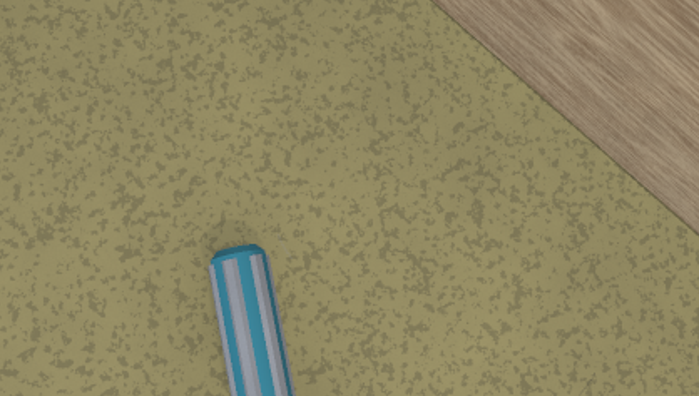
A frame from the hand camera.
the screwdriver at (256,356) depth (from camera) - 37.5 centimetres.
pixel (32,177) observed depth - 39.8 centimetres.
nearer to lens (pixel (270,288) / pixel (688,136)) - Pixel (270,288).
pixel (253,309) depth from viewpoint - 37.8 centimetres.
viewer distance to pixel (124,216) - 40.1 centimetres.
